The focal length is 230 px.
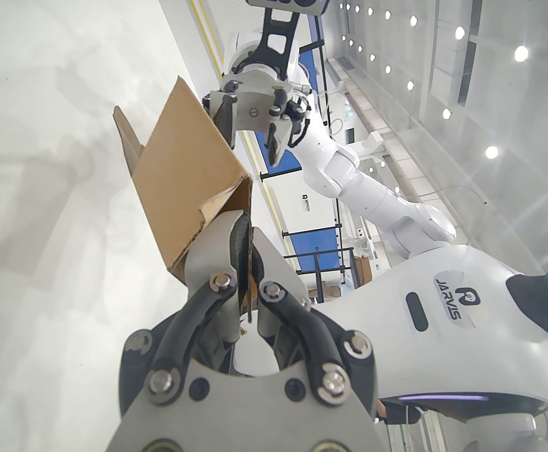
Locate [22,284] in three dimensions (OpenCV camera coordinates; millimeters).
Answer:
(-217, 50, 161)

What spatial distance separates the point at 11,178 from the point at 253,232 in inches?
9.04

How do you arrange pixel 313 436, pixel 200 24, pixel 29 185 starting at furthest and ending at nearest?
1. pixel 200 24
2. pixel 29 185
3. pixel 313 436

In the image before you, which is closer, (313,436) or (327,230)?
(313,436)

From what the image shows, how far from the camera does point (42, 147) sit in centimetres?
19.4

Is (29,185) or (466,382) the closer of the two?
(29,185)

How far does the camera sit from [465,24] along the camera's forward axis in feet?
11.186

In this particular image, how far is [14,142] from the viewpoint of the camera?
0.169m

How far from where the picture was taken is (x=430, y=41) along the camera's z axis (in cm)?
414.1

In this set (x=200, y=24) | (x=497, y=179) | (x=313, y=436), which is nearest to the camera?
(x=313, y=436)

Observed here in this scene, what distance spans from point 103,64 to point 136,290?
12.71 inches

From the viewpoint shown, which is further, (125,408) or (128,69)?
(128,69)

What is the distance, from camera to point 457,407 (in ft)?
1.129

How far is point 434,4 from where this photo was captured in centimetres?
376.0

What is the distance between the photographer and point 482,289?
0.373 metres

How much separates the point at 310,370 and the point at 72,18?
442 mm

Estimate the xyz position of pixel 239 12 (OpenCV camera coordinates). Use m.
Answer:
(-0.353, -2.257, 2.284)

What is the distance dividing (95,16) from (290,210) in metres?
3.753

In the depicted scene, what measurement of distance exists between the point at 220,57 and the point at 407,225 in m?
3.006

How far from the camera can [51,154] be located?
0.665 ft

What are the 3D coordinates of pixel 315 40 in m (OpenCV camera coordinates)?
(0.453, -2.032, 2.462)

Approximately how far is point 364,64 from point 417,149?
10.249ft

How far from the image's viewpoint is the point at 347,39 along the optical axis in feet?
21.264
